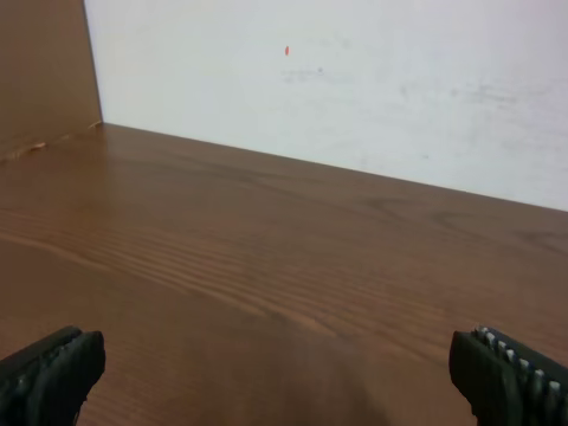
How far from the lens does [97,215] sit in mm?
454

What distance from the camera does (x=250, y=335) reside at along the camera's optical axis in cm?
31.8

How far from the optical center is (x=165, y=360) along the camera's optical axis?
11.47 inches

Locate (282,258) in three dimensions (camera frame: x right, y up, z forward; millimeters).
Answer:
(-2, -49, 412)

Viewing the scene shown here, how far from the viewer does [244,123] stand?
64.6 cm

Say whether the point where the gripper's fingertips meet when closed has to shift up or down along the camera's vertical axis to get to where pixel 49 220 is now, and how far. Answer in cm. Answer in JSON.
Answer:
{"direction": "up", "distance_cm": 2.5}

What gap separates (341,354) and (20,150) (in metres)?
0.56

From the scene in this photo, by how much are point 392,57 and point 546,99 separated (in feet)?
0.68

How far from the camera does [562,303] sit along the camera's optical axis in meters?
0.39

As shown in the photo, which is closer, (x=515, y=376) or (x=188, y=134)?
(x=515, y=376)

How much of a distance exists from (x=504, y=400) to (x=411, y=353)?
25.8 cm

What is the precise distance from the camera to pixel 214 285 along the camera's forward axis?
0.37 meters

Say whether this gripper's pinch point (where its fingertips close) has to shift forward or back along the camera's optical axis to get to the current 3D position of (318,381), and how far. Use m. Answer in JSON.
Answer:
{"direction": "forward", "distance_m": 0.191}

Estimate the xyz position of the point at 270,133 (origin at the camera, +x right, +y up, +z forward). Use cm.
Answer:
(-2.3, 13.3, 64.1)

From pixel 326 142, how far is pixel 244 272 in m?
0.31

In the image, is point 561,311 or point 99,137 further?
point 99,137

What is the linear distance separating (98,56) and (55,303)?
1.658 feet

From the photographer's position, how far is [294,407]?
0.27 metres

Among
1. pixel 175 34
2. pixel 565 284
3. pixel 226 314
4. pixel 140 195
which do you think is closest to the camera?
pixel 226 314

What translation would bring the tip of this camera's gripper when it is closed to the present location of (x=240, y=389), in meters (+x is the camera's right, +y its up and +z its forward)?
(-0.029, -0.093, 0.180)

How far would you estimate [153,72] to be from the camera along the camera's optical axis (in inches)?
25.68

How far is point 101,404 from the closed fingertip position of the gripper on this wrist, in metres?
0.22

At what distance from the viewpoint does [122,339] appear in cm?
30.4

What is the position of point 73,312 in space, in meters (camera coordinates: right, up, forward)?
(-0.179, -0.085, 0.323)

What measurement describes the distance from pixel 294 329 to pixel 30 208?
35.4 centimetres

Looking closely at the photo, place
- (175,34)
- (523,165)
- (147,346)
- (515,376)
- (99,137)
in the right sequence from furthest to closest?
(99,137), (175,34), (523,165), (147,346), (515,376)

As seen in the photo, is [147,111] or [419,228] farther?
[147,111]
